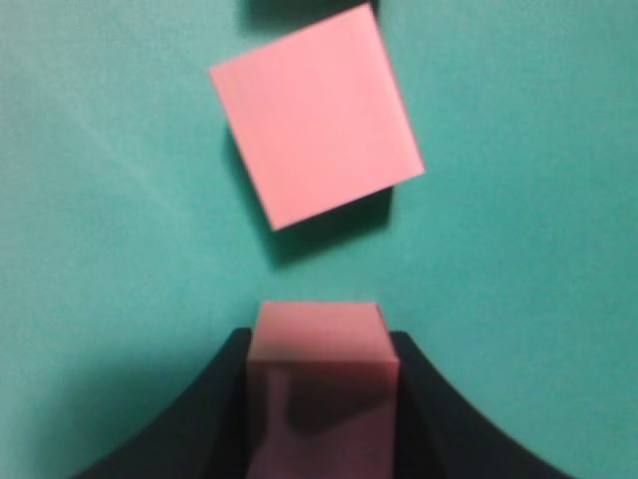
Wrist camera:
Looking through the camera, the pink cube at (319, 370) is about 10 centimetres away.
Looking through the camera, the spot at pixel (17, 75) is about 11 centimetres away.
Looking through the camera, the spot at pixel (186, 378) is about 13 centimetres away.
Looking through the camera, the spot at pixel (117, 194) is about 11 centimetres away.
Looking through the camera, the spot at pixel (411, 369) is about 10 centimetres away.
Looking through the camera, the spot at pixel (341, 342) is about 10 centimetres away.
